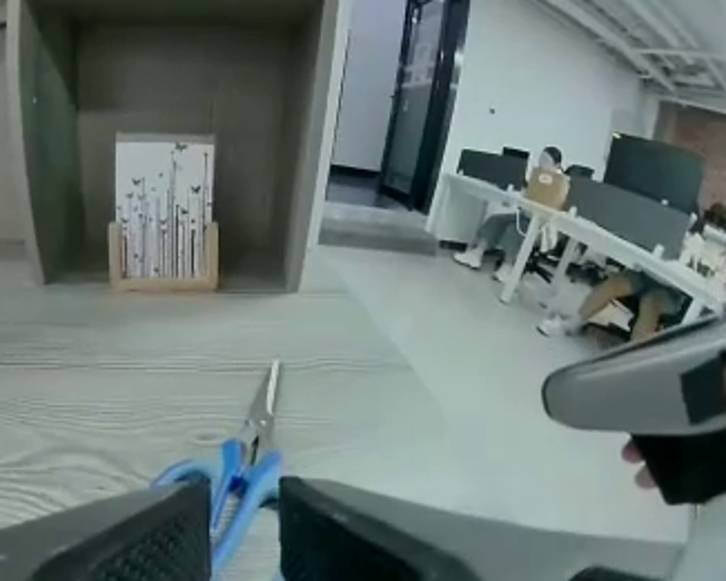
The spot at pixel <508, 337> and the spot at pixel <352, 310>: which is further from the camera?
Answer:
The spot at pixel <508, 337>
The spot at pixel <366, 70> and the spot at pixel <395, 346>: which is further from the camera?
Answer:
The spot at pixel <366, 70>
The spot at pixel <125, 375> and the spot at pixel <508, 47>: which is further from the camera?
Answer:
The spot at pixel <508, 47>
